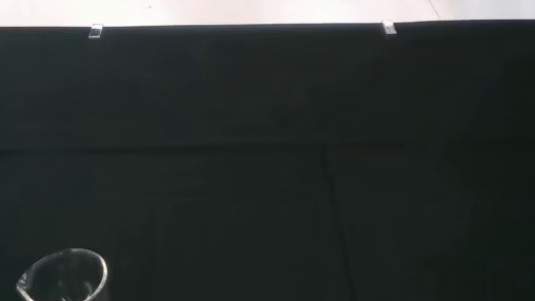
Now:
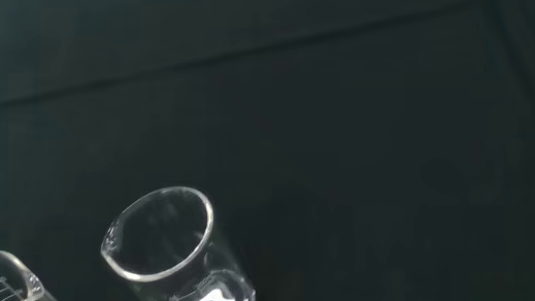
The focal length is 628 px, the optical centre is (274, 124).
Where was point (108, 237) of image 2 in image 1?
[22, 279]
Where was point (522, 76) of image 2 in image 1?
[332, 209]
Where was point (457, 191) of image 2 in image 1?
[275, 282]
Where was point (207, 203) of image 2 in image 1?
[105, 266]
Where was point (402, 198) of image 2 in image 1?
[237, 282]
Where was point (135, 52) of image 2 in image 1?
[42, 130]
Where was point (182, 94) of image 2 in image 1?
[80, 174]
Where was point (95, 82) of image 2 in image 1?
[3, 149]
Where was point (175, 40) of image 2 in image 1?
[79, 128]
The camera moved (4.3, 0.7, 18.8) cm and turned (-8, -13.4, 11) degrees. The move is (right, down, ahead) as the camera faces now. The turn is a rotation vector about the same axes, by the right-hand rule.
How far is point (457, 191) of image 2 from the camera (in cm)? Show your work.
Same point in image 1: (275, 282)
Lens distortion: small
Without the rotation = (275, 282) rotated by (8, 13.4, -11) degrees = (445, 178)
Parallax in y = 178 - 191 = -13 px
Pixels from centre = 178 - 124 = 54 px
Depth = (focal length * move down - pixels from centre * move ahead) / parallax = (628 * 0.7 - 54 * 18.8) / (-13) = (439.6 - 1015.2) / (-13) = -575.6 / (-13) = 44.3 cm
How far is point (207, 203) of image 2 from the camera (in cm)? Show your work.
Same point in image 1: (105, 266)
Lens distortion: small
Without the rotation = (105, 266) rotated by (8, 13.4, -11) degrees = (277, 188)
Parallax in x = 277 - 207 = 70 px
Pixels from centre = 277 - 274 = 3 px
Depth = (focal length * move right - pixels from centre * move ahead) / parallax = (628 * 4.3 - 3 * 18.8) / 70 = (2700.4 - 56.4) / 70 = 2644 / 70 = 37.8 cm
